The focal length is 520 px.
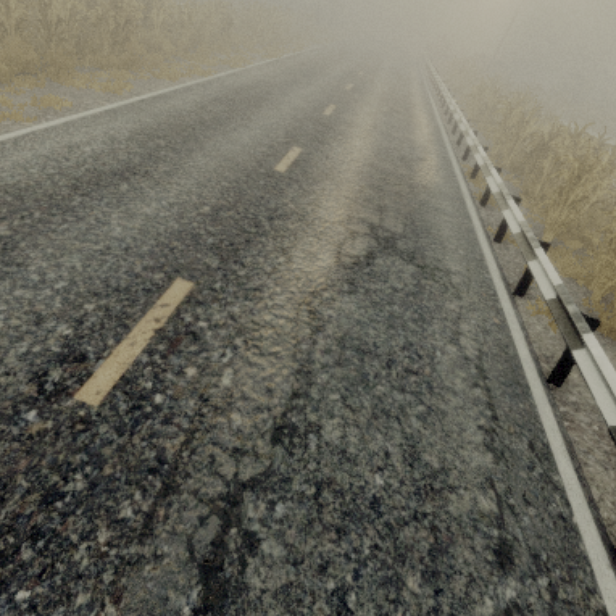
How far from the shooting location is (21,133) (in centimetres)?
725

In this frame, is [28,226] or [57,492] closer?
[57,492]

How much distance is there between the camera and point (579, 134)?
1193 centimetres

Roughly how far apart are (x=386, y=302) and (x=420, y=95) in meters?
20.4

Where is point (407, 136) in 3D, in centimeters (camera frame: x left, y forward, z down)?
(-280, 1408, -489)

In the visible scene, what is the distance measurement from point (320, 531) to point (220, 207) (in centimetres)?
445

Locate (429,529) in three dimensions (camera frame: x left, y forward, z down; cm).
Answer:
(-78, 353, 139)

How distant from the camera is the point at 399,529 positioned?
346cm

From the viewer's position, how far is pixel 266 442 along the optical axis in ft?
12.1

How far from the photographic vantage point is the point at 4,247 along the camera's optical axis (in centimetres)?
470

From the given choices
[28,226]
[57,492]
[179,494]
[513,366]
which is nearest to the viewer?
[57,492]

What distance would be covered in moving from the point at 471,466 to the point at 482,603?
1.04 meters

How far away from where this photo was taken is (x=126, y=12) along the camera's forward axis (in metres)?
13.2

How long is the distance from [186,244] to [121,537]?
10.9 feet

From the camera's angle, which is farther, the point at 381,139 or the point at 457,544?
the point at 381,139

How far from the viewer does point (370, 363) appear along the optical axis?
4.78m

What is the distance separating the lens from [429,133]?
51.3 feet

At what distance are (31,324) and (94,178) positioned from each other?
313 cm

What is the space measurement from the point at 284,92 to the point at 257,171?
25.4 feet

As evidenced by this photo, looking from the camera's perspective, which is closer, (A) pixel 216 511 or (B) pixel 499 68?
(A) pixel 216 511

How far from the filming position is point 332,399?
424 cm

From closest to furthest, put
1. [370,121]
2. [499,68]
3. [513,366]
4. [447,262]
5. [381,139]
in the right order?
1. [513,366]
2. [447,262]
3. [381,139]
4. [370,121]
5. [499,68]
